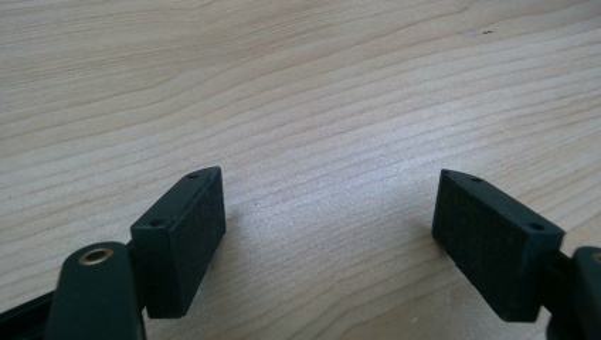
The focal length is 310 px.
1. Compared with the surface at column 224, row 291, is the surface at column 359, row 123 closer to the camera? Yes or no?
No
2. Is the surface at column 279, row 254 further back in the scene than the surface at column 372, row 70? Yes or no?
No
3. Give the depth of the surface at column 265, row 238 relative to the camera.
4.2 inches
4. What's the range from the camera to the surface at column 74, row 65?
5.6 inches
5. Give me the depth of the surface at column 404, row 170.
4.7 inches
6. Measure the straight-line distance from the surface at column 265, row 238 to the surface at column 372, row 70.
3.6 inches
